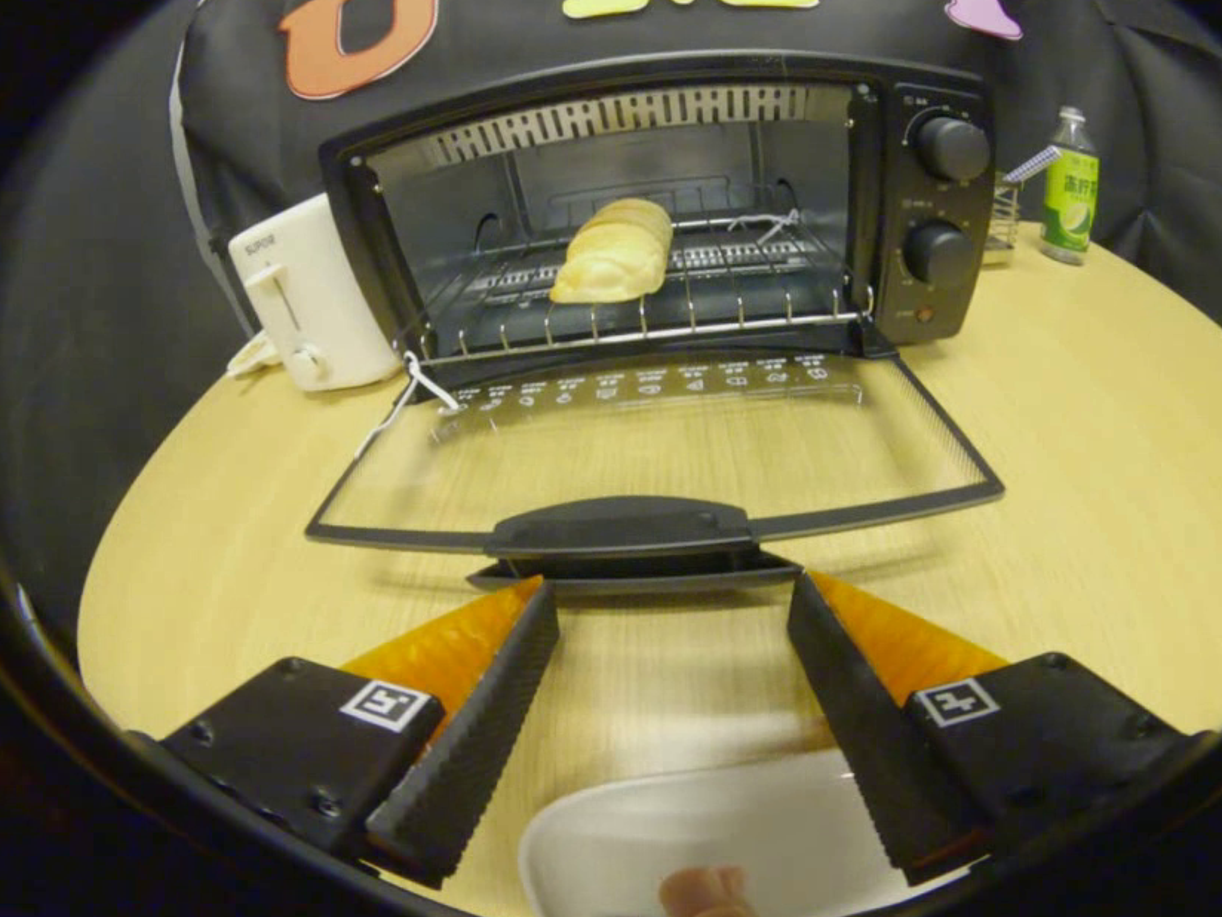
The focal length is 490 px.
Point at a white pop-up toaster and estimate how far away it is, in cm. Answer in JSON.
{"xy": [310, 293], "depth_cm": 23.6}
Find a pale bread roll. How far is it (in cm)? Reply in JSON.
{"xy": [611, 252], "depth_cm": 19.0}
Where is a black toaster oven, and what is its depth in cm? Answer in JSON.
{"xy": [930, 208], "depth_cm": 18.6}
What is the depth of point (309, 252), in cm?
21.8
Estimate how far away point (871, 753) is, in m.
0.068
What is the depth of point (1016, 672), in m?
0.064
